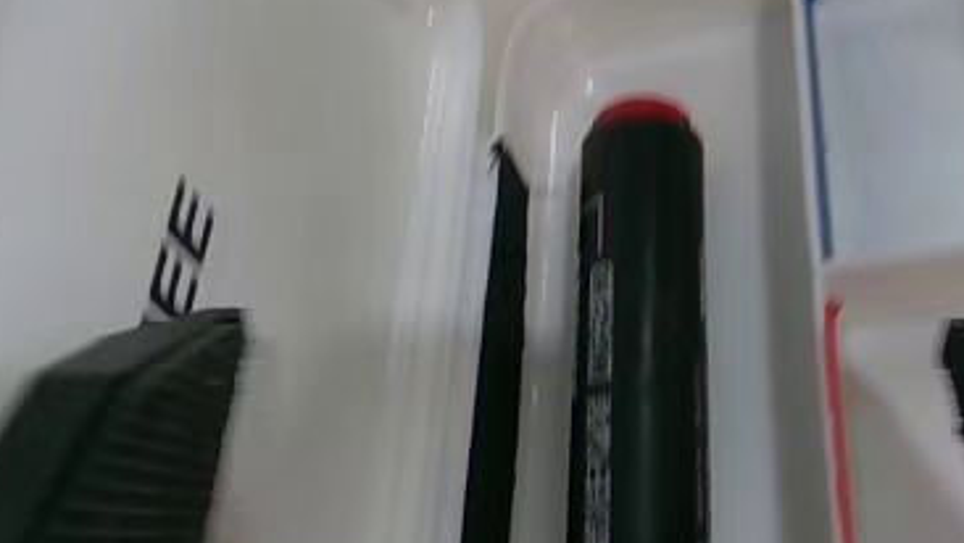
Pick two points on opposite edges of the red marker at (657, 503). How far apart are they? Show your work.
Actual span ≈ 1.9 cm
Edge pixels: (570, 503), (707, 503)
Apparent span = 707 − 570 = 137 px
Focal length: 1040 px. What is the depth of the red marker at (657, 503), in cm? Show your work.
Depth = focal length × actual span / apparent span = 1040 × 1.9 / 137 = 14.4 cm
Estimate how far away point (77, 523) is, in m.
0.066
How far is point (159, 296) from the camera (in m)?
0.118
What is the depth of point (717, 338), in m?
0.170
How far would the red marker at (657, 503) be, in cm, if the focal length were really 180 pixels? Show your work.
Depth = focal length × actual span / apparent span = 180 × 1.9 / 137 = 2.5 cm
